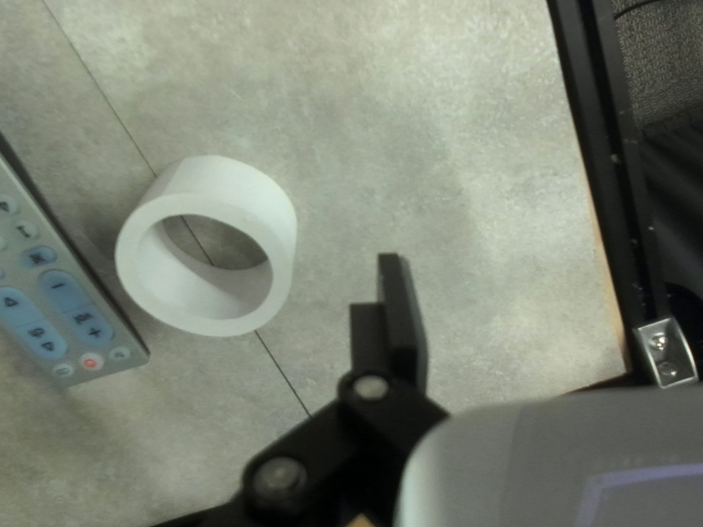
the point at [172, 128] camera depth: 9.4 in
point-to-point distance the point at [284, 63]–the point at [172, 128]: 2.1 in
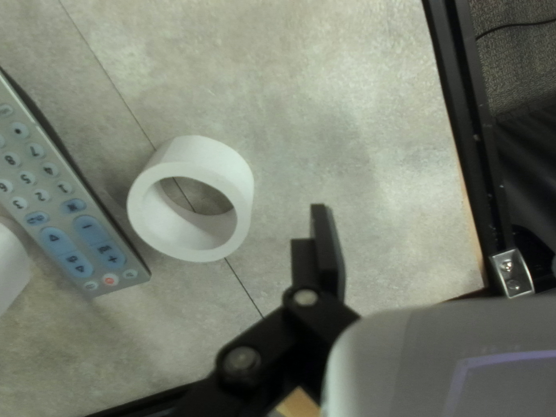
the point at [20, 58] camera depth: 8.9 in
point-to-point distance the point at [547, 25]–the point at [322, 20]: 43.9 in
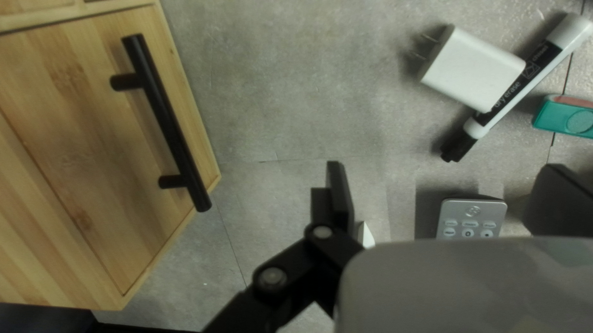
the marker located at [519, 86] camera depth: 8.9 in
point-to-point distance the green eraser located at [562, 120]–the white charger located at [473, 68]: 2.7 in
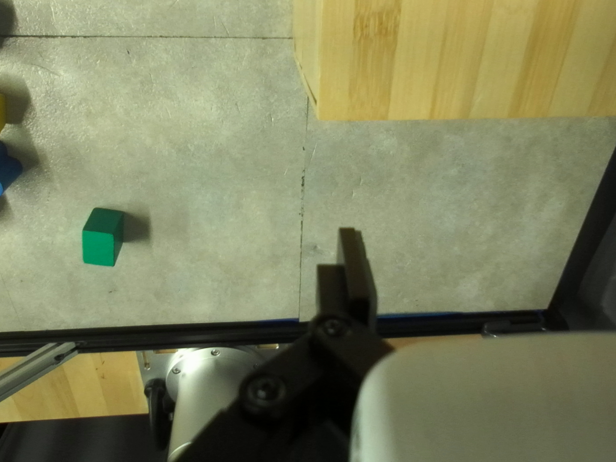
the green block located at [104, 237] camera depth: 15.7 in
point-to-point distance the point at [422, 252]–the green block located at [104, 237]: 12.7 in
